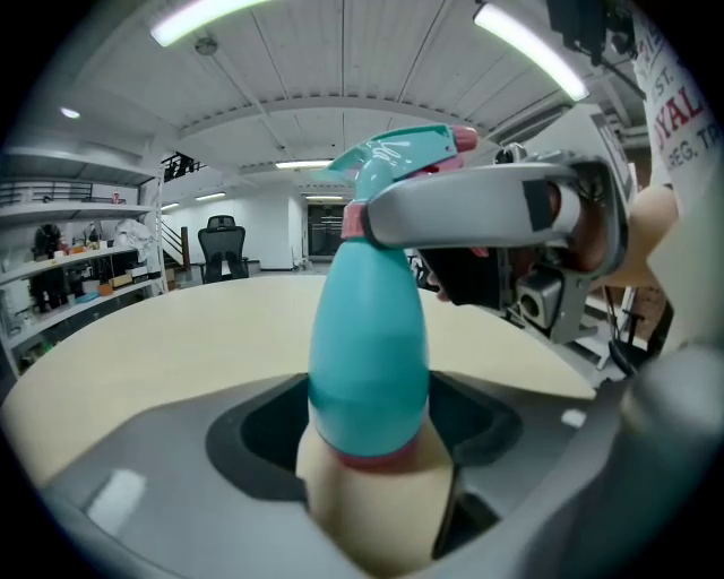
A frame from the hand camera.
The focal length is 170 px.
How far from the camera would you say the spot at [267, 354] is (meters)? 0.210 m
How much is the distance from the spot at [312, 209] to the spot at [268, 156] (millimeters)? 2314 mm
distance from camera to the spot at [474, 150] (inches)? 95.1 in
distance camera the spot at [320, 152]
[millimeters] 3023 mm
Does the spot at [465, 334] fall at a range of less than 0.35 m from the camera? yes
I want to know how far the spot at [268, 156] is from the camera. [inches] 115.0 in
